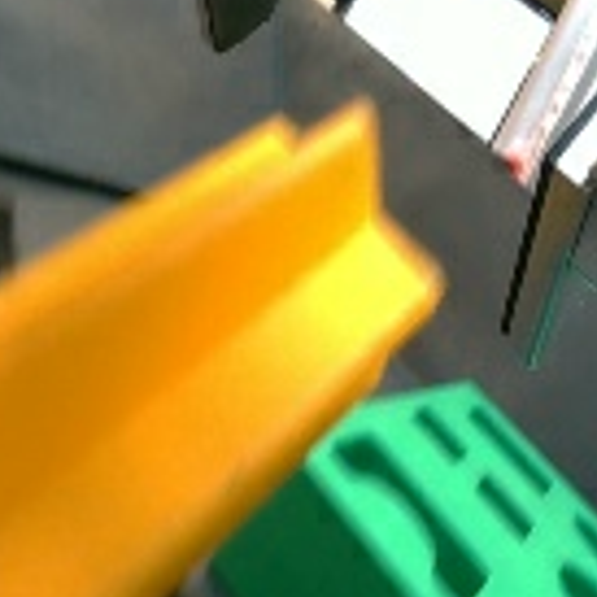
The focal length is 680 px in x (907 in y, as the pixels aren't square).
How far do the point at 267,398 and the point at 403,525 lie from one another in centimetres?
13.3

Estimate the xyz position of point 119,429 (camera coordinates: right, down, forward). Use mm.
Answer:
(-28, 16, 111)

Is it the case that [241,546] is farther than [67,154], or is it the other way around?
[67,154]

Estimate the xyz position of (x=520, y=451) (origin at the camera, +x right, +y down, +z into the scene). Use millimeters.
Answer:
(131, 67, 395)

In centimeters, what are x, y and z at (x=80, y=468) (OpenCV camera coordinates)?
(-3.3, 2.0, 10.7)

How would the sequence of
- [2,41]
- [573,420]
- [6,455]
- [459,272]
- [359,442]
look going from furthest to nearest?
[459,272], [573,420], [2,41], [359,442], [6,455]

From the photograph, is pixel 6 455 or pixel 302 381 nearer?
pixel 6 455

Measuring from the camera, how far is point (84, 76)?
0.421 metres

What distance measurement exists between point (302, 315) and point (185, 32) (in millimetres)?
428

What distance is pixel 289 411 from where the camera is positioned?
0.388 feet

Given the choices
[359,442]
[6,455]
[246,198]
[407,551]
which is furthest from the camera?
[359,442]

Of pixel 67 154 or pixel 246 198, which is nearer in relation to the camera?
pixel 246 198

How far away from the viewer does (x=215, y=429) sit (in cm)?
11.4

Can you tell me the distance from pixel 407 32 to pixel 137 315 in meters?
2.515

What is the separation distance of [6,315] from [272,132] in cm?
7.3

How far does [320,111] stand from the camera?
624mm

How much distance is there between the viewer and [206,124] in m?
0.525

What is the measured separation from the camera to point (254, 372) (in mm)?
120

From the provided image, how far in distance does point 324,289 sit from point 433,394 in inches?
9.64

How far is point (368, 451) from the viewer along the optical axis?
0.275m

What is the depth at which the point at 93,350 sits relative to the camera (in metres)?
0.105

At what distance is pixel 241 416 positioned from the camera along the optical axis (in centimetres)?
11.6

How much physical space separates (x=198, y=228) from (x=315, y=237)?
0.027m
